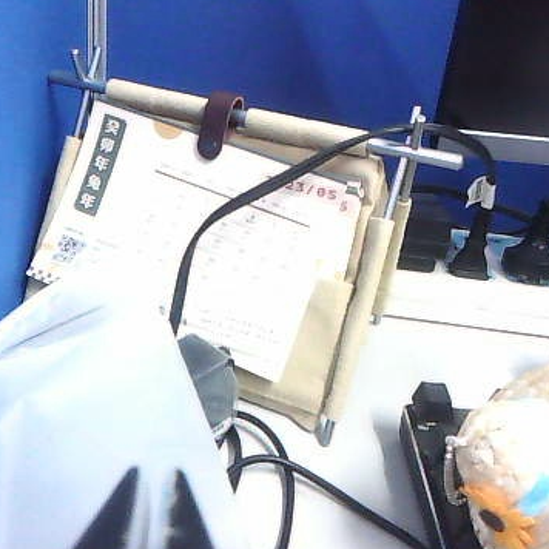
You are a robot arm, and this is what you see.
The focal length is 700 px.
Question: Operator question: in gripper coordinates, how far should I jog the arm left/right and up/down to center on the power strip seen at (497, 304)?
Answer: 18.9 cm right / 21.1 cm down

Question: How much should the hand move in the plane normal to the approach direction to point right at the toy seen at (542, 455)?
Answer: 11.9 cm right / 11.7 cm down

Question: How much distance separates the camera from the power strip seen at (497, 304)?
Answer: About 47.1 cm

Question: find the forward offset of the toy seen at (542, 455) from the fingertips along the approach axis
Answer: About 10.7 cm

